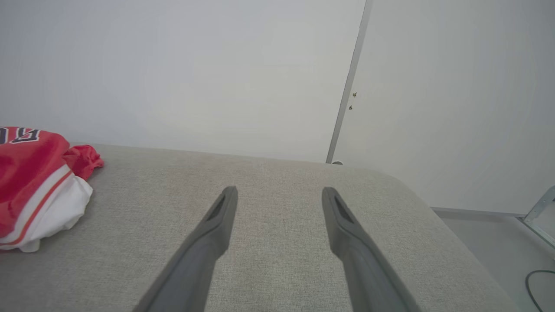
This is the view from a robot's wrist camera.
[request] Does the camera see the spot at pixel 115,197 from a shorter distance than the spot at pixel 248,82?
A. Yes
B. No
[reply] A
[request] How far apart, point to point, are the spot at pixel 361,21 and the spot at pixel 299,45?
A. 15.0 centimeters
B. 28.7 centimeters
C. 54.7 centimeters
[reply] A
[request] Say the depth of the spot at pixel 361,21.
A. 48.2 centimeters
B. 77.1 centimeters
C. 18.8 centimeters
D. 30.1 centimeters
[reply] A
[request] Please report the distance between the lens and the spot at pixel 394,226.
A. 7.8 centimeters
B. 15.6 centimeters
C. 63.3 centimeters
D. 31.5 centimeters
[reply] D
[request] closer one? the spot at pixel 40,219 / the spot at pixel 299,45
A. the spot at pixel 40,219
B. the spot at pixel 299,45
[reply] A
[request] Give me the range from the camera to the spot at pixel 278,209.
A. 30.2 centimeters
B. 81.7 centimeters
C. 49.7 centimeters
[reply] A
